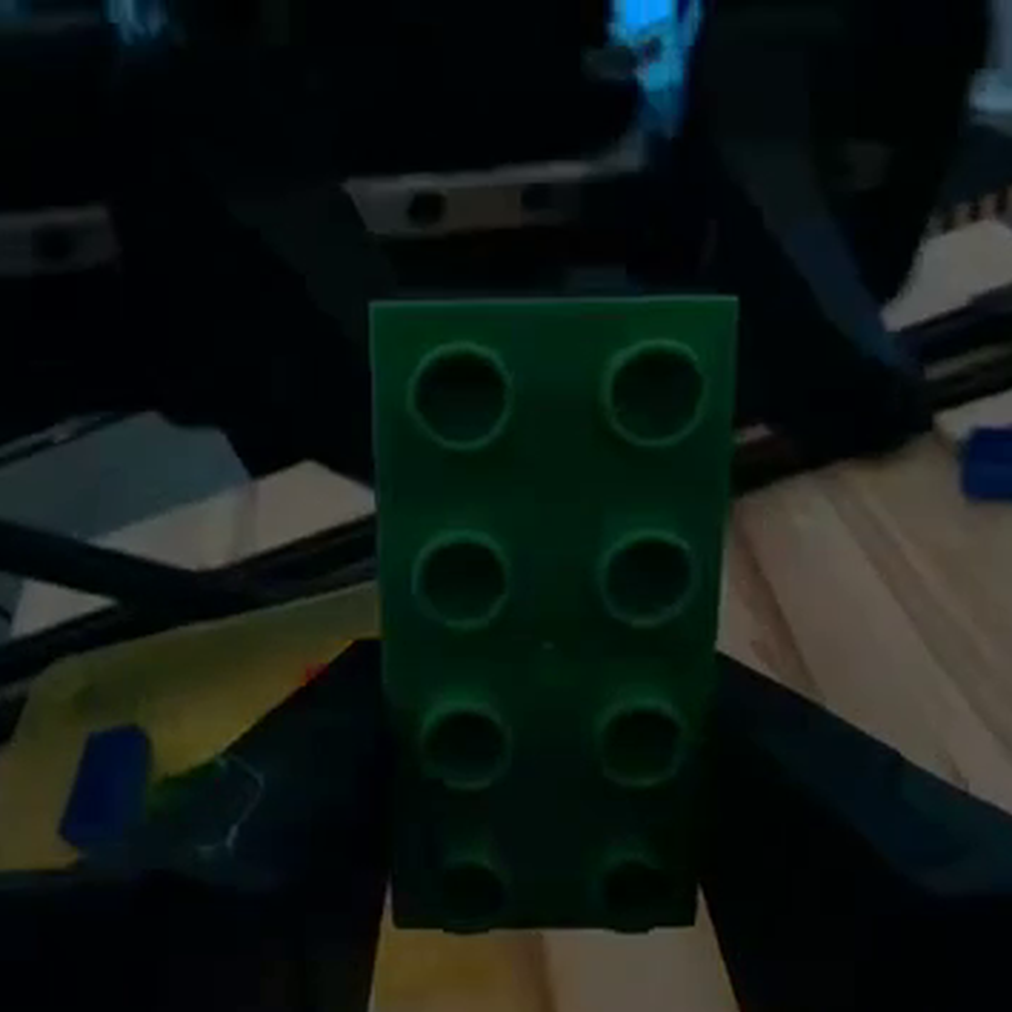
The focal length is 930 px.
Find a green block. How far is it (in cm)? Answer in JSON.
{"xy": [553, 401], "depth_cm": 8.6}
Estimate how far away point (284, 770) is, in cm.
7.3
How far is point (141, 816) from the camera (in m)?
0.477
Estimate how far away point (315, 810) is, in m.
0.068
